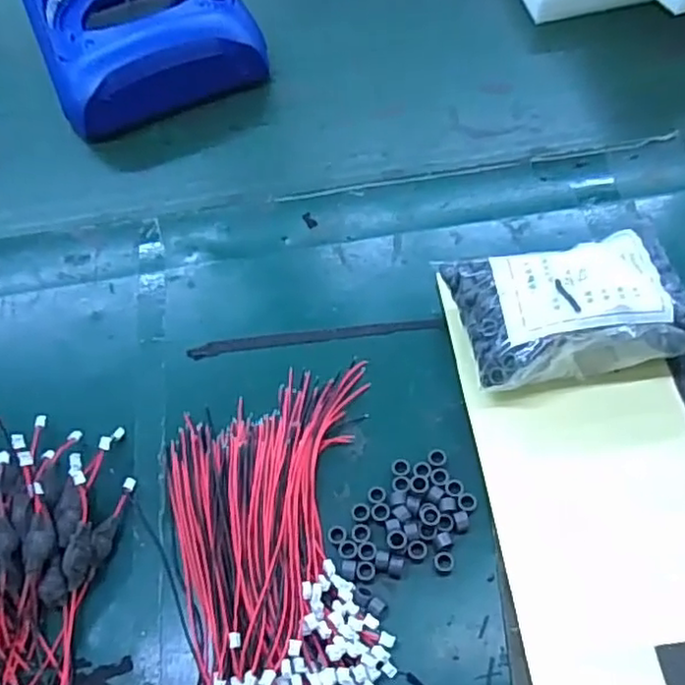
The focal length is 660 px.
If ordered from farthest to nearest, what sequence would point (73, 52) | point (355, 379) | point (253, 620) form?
point (73, 52) > point (355, 379) > point (253, 620)

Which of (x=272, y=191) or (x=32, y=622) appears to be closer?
(x=32, y=622)

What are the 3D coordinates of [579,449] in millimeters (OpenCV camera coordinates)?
(134, 62, 365)

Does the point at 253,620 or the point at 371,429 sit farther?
the point at 371,429

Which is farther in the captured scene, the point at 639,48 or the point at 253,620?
the point at 639,48

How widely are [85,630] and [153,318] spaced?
19.8 cm

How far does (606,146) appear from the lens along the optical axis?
49.0 centimetres

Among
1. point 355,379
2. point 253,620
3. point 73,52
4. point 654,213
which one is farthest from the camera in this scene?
point 73,52

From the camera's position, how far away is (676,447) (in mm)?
357

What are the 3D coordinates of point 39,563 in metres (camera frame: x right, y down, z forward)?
(-0.155, 0.114, 0.328)

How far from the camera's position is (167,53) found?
1.693 feet

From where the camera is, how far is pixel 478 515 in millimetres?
345

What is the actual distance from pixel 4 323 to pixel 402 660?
0.334 m

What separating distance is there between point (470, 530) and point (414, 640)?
6.5 cm

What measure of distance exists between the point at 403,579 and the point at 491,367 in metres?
0.124

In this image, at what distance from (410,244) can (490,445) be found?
0.524ft

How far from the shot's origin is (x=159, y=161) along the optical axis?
21.04 inches

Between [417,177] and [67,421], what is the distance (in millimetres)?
295

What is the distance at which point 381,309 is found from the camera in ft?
1.415

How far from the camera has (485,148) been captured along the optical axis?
51.0cm

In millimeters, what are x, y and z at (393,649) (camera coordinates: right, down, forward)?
(25, 151, 310)

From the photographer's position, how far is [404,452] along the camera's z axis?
1.204ft

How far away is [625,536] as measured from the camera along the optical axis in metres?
0.336
